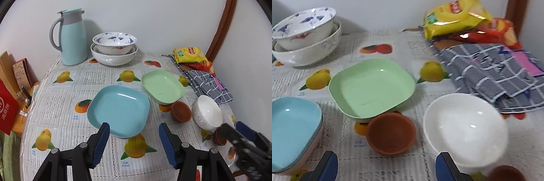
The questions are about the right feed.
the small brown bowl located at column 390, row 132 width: 7 centimeters.
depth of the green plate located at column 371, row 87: 38 centimeters.
